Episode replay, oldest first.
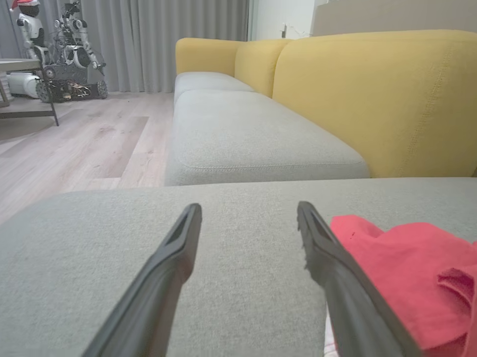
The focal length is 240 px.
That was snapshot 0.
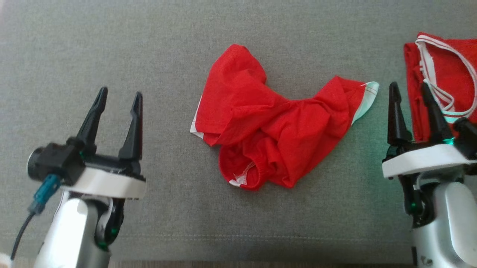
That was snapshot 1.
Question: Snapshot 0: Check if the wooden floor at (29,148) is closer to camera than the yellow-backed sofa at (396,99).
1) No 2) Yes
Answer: 1)

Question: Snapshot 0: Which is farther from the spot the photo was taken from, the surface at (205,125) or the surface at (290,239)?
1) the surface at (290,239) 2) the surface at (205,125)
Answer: 2)

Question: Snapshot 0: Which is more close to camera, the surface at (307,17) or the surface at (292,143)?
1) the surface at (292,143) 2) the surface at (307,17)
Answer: 1)

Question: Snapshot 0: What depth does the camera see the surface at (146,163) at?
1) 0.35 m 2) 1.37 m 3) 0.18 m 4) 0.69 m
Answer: 2)

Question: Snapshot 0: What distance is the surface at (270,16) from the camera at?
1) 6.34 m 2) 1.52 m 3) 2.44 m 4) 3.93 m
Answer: 3)

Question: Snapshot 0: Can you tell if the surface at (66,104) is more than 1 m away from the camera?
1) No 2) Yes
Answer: 2)

